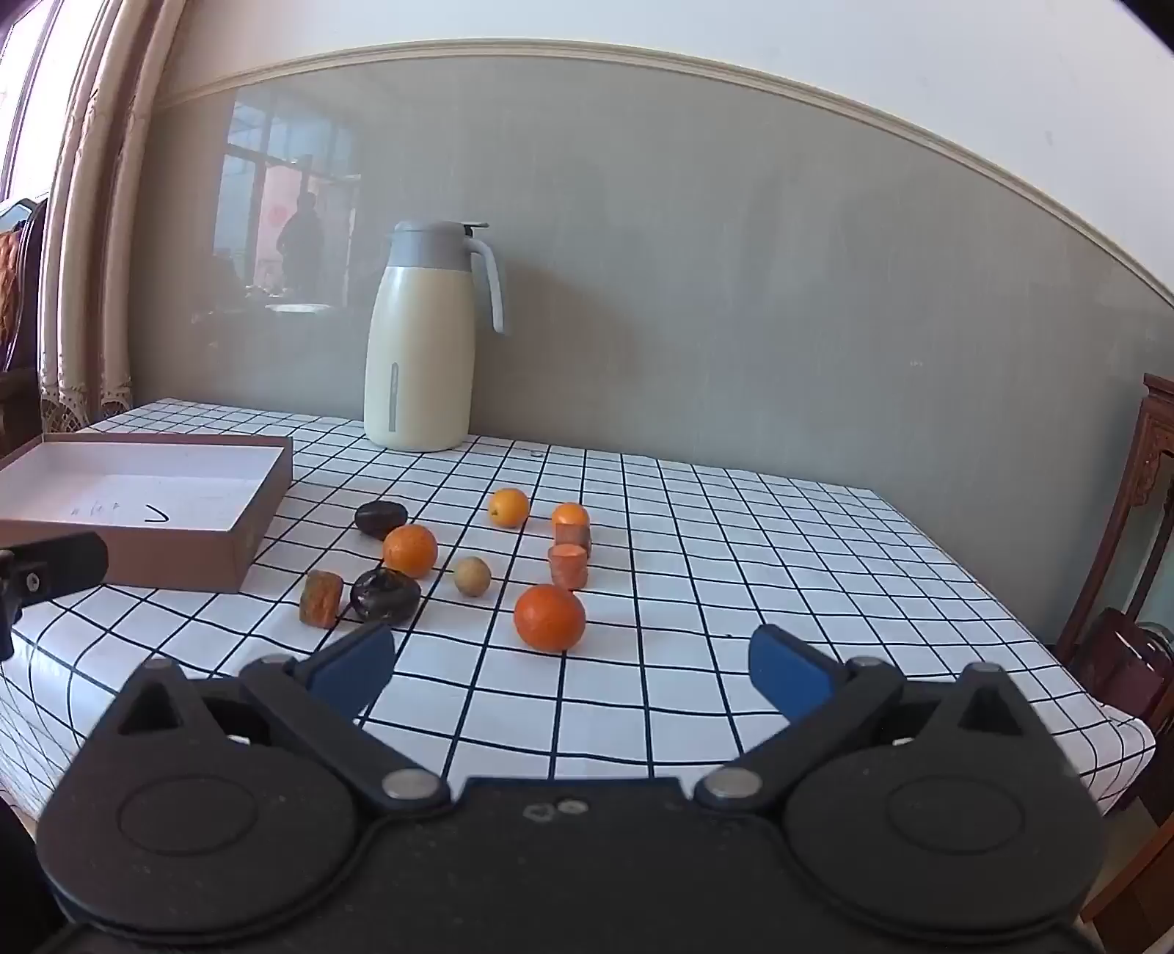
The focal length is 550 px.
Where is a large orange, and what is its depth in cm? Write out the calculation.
Pixel: (548, 614)
Edge pixels: (515, 607), (583, 629)
Apparent size = √((583 − 515)² + (629 − 607)²) = 71 px
Physical size ≈ 4.2 cm
Distance = focal length × physical size / apparent size = 550 × 4.2 / 71 = 32.5 cm
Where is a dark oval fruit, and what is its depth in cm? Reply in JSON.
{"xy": [376, 518], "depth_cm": 41.0}
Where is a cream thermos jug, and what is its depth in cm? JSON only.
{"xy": [417, 395], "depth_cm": 59.7}
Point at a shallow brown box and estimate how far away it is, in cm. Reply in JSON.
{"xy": [181, 508], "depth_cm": 39.6}
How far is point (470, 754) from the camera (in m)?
0.232
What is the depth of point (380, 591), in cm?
31.2
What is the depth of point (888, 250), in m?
0.628
